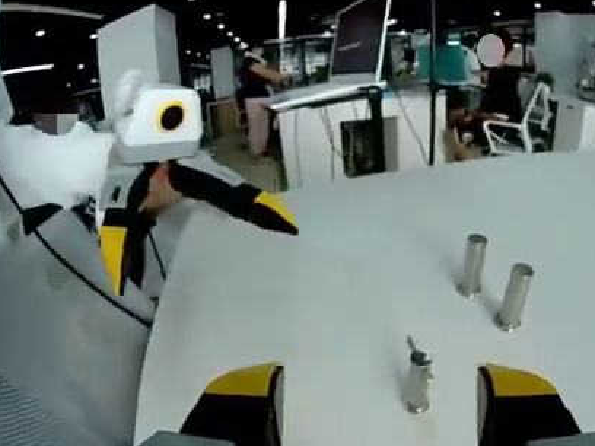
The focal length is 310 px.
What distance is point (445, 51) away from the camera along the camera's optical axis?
1.484 metres

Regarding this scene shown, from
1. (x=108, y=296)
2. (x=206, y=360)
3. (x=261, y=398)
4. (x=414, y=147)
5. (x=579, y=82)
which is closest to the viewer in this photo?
(x=261, y=398)

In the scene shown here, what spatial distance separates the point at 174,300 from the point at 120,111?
0.752 ft

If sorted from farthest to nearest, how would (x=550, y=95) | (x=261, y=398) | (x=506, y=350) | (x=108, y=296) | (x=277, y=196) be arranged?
(x=550, y=95), (x=277, y=196), (x=108, y=296), (x=506, y=350), (x=261, y=398)

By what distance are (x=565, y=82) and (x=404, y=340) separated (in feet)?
18.879

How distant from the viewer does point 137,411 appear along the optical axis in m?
0.217

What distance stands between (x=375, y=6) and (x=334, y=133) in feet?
4.946

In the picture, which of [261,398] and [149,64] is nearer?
[261,398]

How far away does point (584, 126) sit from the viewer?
6.426ft

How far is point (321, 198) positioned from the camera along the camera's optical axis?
545 mm

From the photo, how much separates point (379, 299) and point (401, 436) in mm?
149

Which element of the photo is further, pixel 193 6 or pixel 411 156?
pixel 193 6

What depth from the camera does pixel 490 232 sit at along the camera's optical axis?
0.361m

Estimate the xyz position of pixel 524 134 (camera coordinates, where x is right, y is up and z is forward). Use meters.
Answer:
(1.554, 0.653, 1.679)

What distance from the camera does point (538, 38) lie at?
11.308 ft

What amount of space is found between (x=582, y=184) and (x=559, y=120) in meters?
2.979

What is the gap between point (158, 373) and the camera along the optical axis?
257mm

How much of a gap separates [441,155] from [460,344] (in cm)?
211.6

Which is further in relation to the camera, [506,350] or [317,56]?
[317,56]

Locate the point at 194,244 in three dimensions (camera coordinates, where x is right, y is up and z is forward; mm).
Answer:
(-166, -32, 476)

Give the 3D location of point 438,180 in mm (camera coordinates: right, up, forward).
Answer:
(267, 85, 545)

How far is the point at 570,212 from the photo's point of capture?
1.192ft

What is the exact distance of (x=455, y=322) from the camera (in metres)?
0.247
